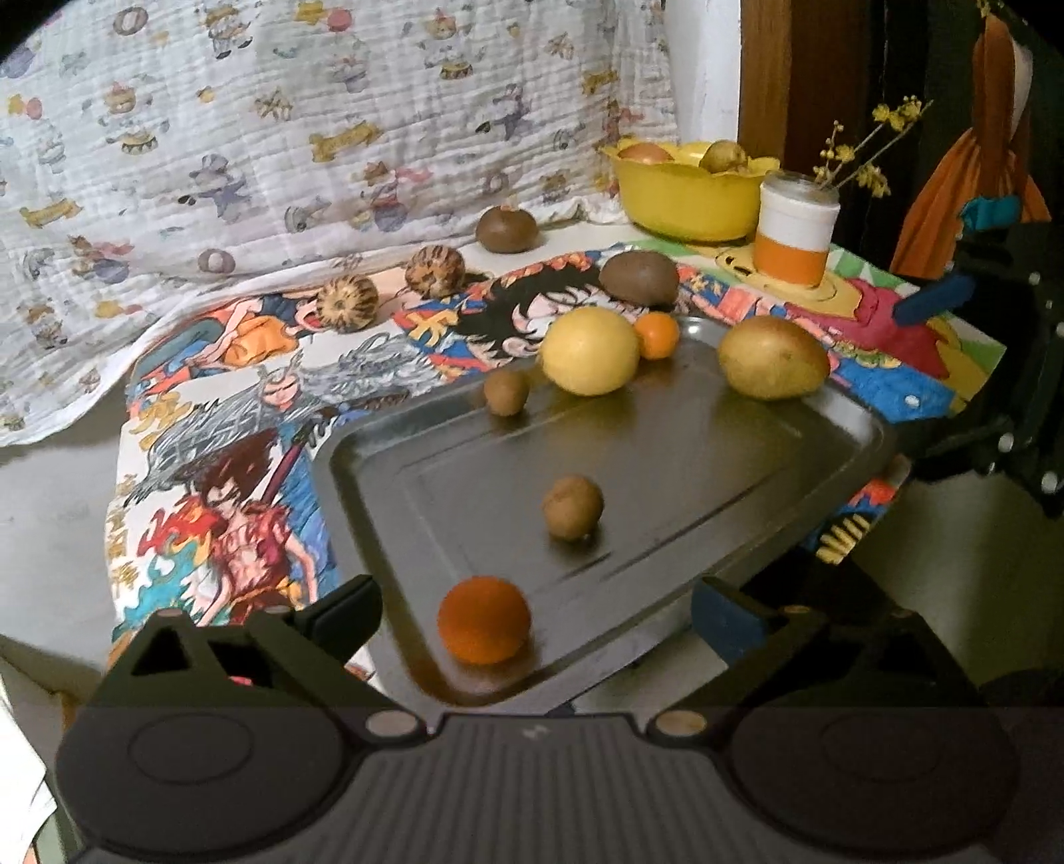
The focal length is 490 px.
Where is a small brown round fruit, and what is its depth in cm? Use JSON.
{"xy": [574, 502], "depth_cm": 21.4}
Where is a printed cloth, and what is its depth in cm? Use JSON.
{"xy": [183, 151], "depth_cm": 28.4}
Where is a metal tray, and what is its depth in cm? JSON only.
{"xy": [715, 481], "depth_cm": 24.5}
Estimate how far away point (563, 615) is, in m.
0.194
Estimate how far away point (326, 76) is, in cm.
31.5
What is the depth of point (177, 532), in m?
0.222
